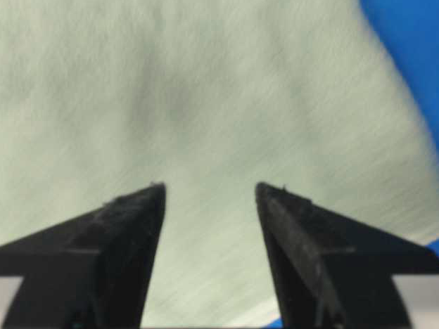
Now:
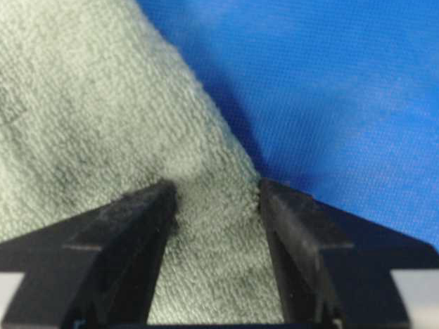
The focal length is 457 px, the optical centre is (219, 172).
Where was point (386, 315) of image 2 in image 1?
on the gripper
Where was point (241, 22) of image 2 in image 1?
[389, 7]
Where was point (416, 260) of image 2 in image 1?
on the gripper
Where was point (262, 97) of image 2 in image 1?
[399, 47]
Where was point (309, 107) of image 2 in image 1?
[425, 53]
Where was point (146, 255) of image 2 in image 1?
on the gripper
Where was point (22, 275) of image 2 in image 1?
on the gripper
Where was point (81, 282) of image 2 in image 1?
on the gripper
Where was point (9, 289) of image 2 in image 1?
on the gripper
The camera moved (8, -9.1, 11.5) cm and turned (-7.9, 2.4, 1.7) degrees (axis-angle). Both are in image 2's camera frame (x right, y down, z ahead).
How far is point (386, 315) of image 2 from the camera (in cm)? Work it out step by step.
Same point in image 1: it moves with the camera, so can't triangulate
Depth ≈ 7.7 cm
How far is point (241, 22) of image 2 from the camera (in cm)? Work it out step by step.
Same point in image 1: (389, 7)
Lens distortion: small
Without the rotation = (389, 7) rotated by (7.9, -2.4, -1.7) degrees = (371, -70)
Shift in x = 371 - 241 = 130 px
Pixels from centre = 371 - 219 = 152 px
Depth = (focal length * move right - pixels from centre * move ahead) / shift = (457 * 8 - 152 * 11.5) / 130 = (3656 - 1748) / 130 = 1908 / 130 = 14.7 cm
